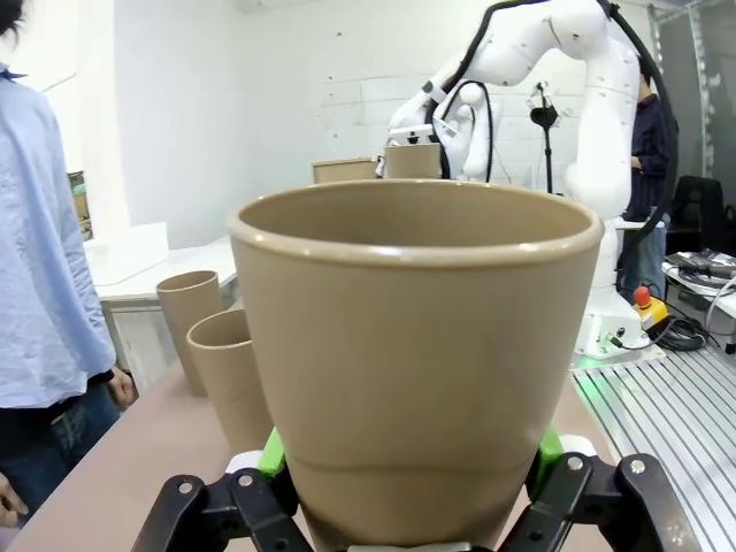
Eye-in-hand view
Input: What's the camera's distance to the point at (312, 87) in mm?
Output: Roughly 3351 mm from the viewpoint.
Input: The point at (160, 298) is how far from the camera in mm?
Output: I'd say 488 mm.
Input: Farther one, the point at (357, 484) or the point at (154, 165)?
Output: The point at (154, 165) sits farther back.
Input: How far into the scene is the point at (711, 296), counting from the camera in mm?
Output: Somewhere near 758 mm.
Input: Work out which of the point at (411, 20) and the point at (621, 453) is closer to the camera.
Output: Looks like the point at (621, 453).
